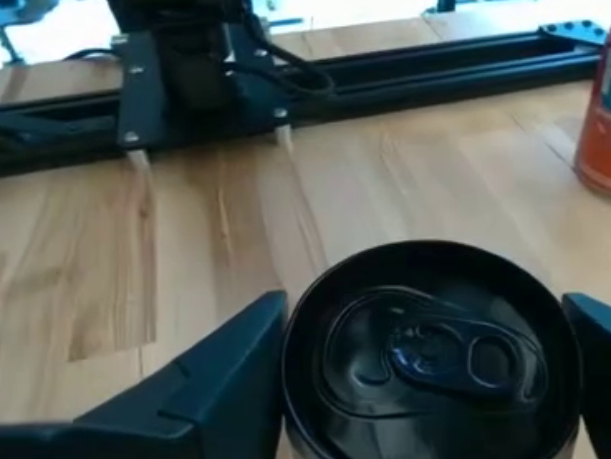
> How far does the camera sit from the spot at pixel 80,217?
Roughly 0.381 m.
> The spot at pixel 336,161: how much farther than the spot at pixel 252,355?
Roughly 0.323 m.
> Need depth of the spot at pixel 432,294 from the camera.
Roughly 0.109 m.
